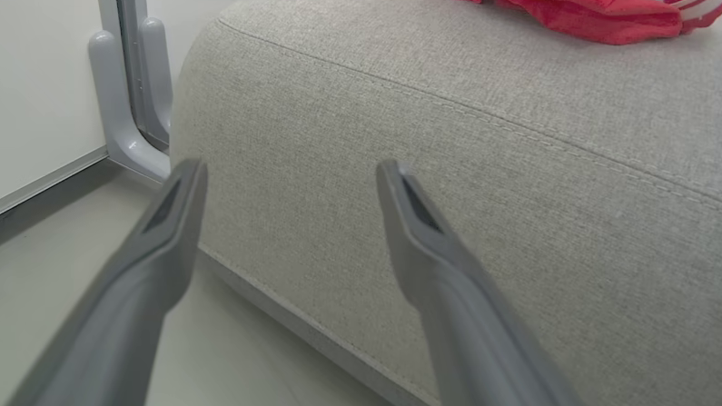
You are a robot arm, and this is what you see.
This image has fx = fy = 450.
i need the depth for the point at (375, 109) Depth: 27.6 centimetres.
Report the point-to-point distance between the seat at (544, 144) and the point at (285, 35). About 18.8 centimetres.
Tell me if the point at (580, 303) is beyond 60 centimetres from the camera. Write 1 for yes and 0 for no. 0
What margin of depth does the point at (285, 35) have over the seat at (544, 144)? The point at (285, 35) sits 6.4 centimetres further back.
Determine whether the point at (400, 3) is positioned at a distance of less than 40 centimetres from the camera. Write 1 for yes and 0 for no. 1
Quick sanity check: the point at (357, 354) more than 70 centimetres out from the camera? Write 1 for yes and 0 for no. 0
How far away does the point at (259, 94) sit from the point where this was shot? The camera is 30.9 centimetres from the point at (259, 94).
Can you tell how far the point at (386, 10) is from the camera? Approximately 32.0 centimetres.
